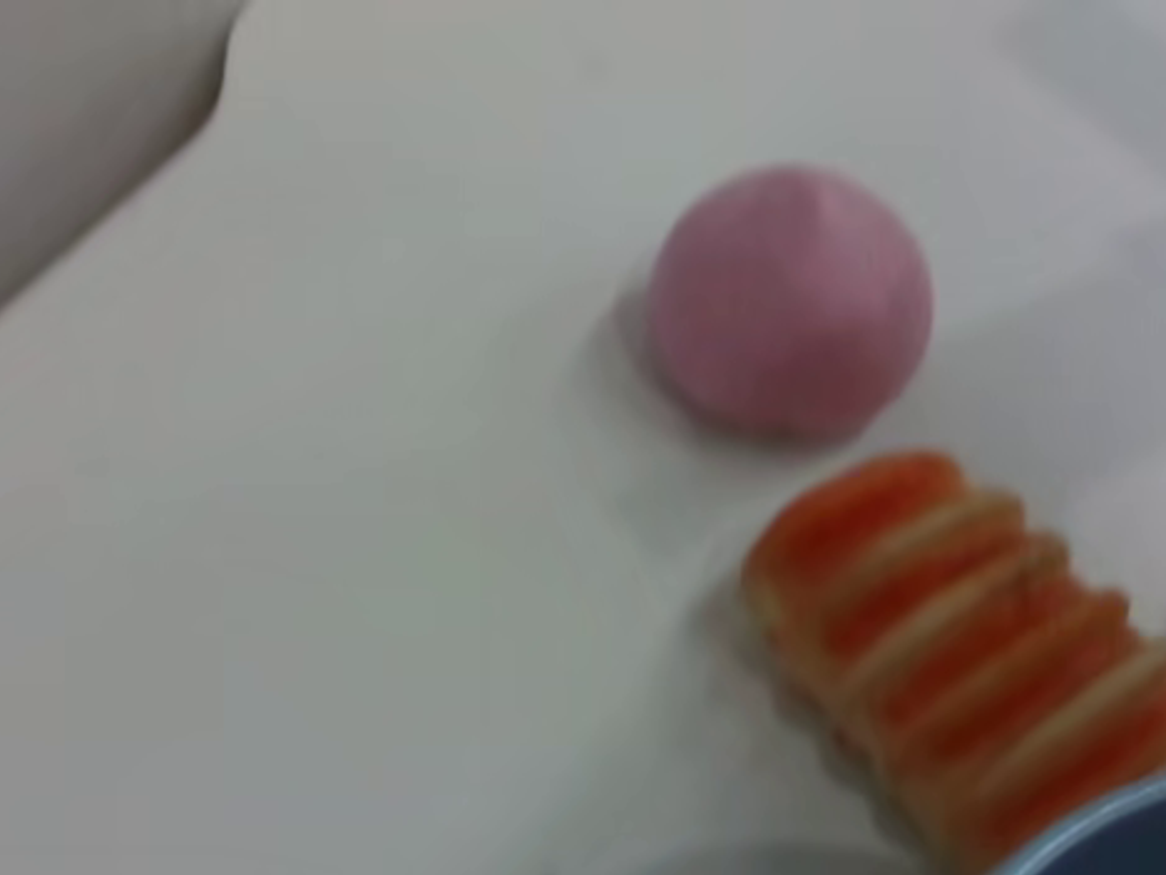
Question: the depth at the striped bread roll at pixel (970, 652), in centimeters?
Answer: 29.4 cm from the camera.

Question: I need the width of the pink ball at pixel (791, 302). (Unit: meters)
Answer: Somewhere near 0.064 m.

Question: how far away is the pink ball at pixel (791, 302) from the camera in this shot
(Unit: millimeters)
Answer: Depth: 337 mm.

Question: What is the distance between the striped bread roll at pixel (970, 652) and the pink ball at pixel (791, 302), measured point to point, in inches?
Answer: It comes to 3.6 in.

